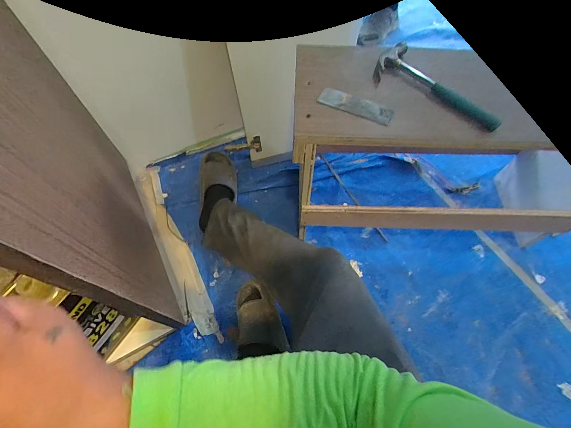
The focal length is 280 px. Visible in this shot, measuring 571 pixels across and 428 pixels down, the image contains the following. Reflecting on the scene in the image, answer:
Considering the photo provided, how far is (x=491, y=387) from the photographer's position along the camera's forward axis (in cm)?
64.6

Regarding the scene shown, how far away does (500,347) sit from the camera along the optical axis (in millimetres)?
662

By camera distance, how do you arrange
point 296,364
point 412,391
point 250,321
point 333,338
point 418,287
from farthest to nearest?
1. point 418,287
2. point 250,321
3. point 333,338
4. point 296,364
5. point 412,391

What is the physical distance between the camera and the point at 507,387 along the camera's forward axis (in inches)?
25.46

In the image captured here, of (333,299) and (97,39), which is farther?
(97,39)

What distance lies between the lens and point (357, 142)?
0.491 m

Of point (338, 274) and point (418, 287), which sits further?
point (418, 287)

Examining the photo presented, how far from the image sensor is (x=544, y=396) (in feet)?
2.091

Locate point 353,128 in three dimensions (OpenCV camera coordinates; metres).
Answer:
(0.118, -0.149, 0.492)

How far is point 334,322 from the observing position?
45.7cm

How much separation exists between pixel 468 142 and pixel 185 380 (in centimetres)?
54.9

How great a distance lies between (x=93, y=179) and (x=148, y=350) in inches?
17.60

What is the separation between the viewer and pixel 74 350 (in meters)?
0.187

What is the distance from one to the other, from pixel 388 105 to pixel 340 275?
316 mm

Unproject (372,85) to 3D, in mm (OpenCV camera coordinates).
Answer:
(165, -243, 536)

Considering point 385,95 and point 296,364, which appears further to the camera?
point 385,95

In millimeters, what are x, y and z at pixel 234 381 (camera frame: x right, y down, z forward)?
(-42, 138, 234)

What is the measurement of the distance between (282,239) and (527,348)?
2.052ft

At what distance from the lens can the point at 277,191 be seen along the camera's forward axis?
923 millimetres

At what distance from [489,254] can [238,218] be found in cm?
68.6

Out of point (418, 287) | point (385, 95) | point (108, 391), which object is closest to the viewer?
point (108, 391)

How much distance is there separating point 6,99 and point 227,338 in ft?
2.008

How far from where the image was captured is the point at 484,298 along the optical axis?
28.70 inches
